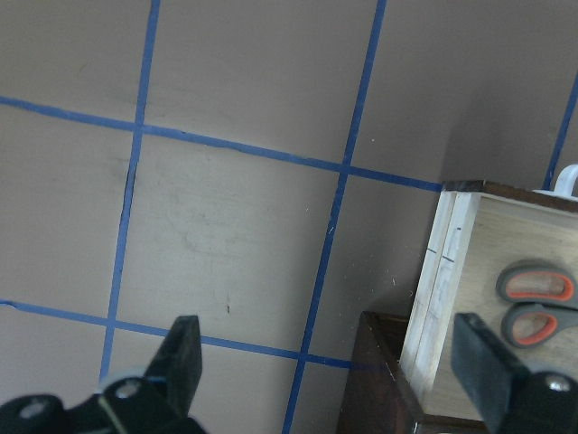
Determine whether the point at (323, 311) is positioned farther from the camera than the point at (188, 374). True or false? True.
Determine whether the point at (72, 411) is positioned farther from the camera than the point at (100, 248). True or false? False.
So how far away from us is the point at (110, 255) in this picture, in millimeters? 499
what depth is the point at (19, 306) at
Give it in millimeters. 507
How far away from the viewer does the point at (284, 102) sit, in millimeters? 475
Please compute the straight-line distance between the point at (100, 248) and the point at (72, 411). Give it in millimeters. 436
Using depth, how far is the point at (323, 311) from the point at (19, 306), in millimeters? 367
